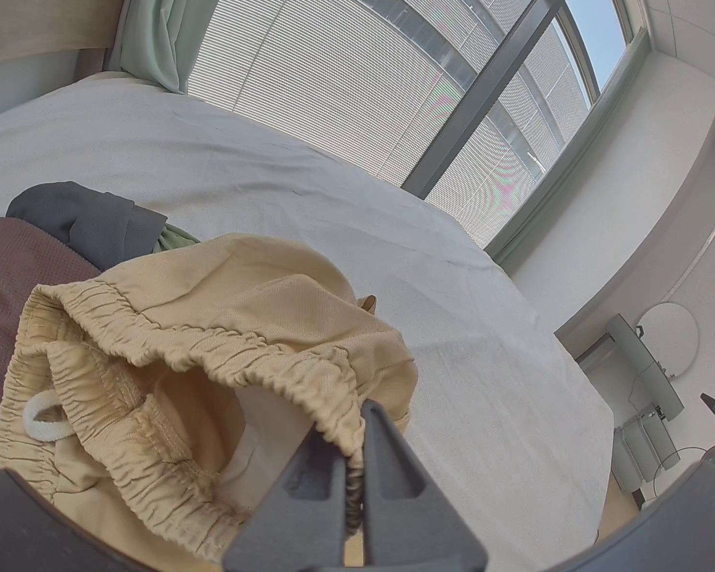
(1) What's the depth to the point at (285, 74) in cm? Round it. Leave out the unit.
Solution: 80
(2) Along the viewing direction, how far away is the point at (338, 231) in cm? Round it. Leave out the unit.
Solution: 47
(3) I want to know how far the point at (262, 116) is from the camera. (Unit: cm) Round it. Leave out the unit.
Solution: 89
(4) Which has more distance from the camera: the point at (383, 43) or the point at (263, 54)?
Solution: point at (383, 43)
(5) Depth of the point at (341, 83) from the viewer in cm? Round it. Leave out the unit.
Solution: 91
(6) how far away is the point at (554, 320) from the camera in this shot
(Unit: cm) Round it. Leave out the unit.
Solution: 166
